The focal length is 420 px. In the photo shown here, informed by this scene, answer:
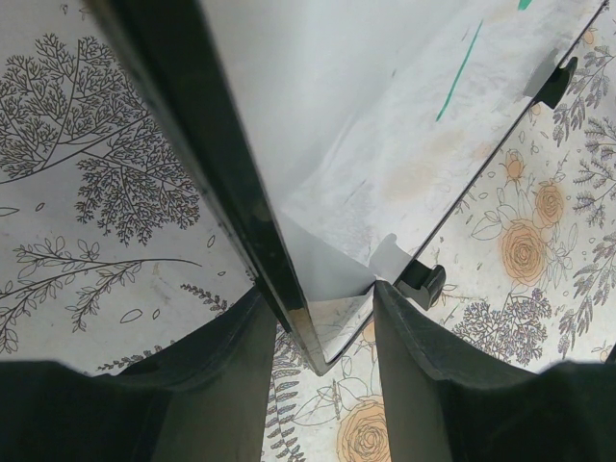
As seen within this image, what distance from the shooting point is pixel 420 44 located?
6.7 centimetres

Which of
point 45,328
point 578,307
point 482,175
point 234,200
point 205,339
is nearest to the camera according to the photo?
point 234,200

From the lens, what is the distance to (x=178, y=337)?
6.87 inches

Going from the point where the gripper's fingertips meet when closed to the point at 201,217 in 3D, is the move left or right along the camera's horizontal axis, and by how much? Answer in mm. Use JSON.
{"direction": "left", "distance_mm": 53}

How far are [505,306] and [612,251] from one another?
114 millimetres

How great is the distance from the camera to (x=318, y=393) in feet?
0.638

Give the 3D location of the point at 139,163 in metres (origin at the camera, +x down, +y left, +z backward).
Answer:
(-0.028, 0.069, -0.175)

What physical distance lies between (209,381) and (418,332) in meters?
0.050

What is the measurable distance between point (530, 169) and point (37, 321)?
0.905 feet

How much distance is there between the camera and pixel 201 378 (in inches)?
2.57

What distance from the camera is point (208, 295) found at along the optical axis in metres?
0.180

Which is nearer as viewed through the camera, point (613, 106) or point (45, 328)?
point (45, 328)

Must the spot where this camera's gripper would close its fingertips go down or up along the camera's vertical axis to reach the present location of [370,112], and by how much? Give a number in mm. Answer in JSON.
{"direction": "up", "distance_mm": 39}

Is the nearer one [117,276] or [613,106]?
[117,276]

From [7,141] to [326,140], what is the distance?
5.96 inches

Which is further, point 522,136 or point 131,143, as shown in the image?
point 522,136

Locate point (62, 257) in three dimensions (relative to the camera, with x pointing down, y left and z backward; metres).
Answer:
(0.010, 0.093, -0.162)

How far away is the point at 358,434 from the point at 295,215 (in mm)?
170

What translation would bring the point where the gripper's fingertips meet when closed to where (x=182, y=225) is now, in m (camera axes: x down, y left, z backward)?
(-0.022, 0.060, -0.030)

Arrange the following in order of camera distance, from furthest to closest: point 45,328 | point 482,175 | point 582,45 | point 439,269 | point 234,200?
point 582,45 → point 482,175 → point 439,269 → point 45,328 → point 234,200

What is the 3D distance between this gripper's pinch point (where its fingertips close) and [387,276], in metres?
0.026

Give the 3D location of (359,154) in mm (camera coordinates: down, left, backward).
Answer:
(-14, -9, -73)

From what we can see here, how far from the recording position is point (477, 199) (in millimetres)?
241

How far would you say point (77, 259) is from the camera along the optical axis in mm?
164

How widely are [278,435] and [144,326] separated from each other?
0.077m

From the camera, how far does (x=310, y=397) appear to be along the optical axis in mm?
193

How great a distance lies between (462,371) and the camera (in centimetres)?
6.9
